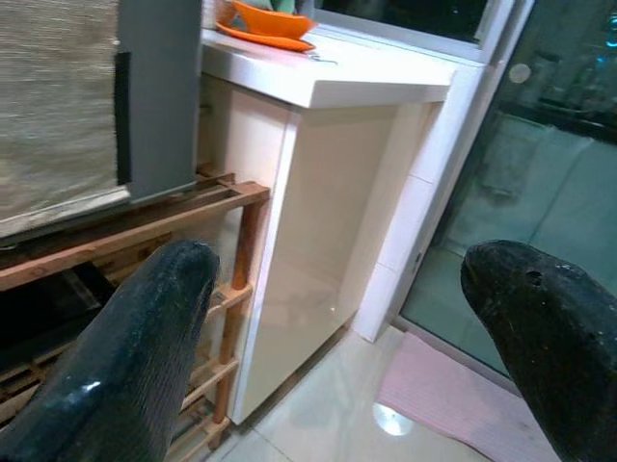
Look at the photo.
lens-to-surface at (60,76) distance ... 29.9 centimetres
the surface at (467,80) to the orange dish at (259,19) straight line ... 46.6 centimetres
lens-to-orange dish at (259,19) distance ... 77.1 centimetres
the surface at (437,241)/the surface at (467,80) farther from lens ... the surface at (437,241)
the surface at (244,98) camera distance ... 54.7 centimetres
